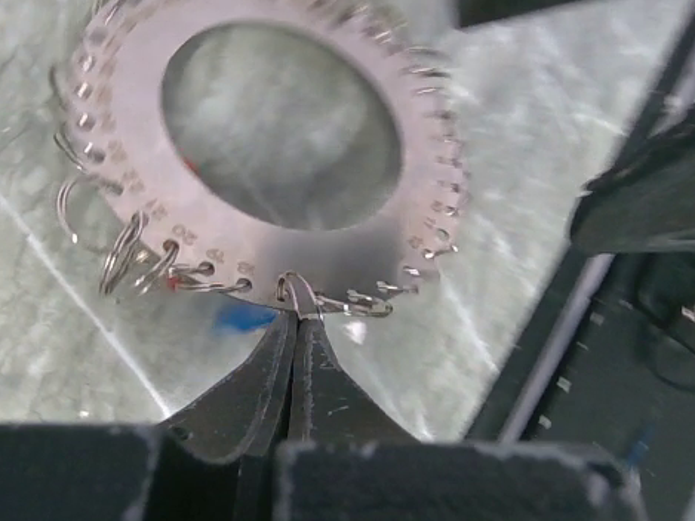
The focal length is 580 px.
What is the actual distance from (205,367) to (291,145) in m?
0.093

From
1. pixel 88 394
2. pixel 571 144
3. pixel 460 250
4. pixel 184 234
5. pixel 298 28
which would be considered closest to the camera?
pixel 184 234

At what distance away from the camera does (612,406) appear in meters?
0.298

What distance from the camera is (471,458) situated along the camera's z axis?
0.033 m

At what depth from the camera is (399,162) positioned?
0.247m

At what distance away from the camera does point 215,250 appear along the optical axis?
18.4cm

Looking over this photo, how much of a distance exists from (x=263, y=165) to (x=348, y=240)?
4.9 cm

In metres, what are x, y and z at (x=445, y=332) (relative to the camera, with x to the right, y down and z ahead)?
(0.043, 0.032, 0.261)

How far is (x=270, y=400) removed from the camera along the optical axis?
0.091m

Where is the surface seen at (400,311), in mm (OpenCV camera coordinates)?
(23, 22, 252)

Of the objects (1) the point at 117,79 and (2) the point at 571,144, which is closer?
(1) the point at 117,79

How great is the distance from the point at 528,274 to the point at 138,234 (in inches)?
7.18

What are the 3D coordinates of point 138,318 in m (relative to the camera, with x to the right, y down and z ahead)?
(-0.076, 0.021, 0.209)

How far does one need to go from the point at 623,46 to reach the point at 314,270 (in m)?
0.216

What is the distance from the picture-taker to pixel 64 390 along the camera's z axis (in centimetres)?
19.9

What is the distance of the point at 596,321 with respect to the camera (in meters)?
0.295

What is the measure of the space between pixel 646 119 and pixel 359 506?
33.0 cm

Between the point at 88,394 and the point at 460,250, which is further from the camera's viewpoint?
the point at 460,250

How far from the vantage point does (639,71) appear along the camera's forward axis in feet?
1.003

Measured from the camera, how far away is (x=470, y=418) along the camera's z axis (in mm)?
268

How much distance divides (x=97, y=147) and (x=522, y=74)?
0.639 feet

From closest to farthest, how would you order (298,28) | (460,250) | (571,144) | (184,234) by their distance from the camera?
(184,234), (298,28), (460,250), (571,144)
